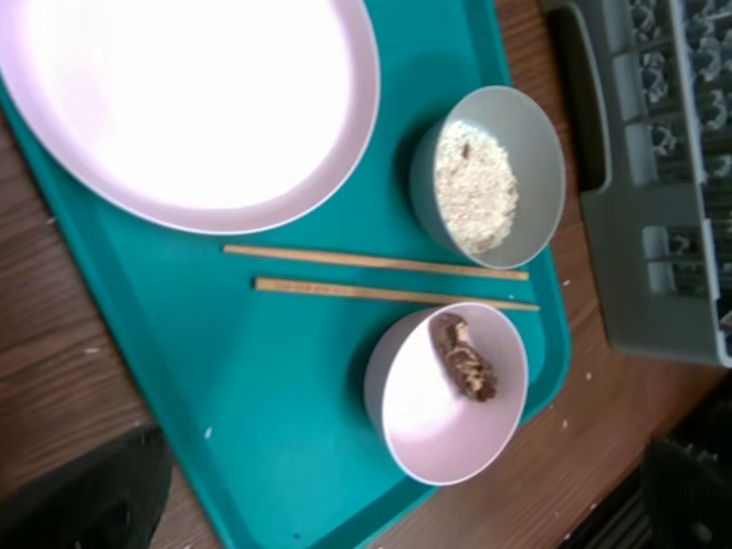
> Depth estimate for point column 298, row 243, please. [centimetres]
30.9 cm or so.
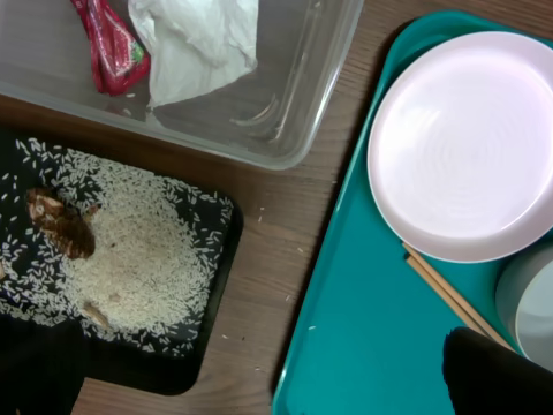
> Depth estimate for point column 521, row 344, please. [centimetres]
34.6 cm or so.
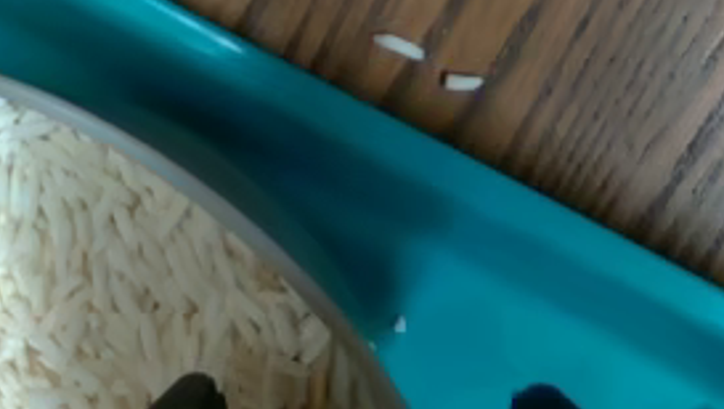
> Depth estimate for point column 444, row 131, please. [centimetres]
11.8 cm or so.
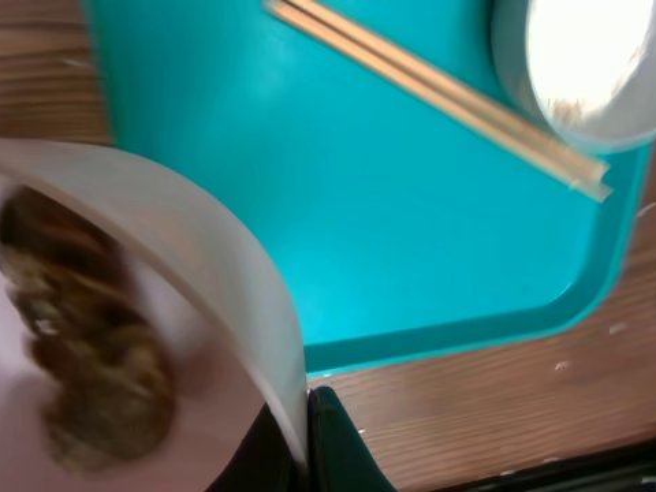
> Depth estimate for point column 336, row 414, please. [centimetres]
7.7 cm or so.
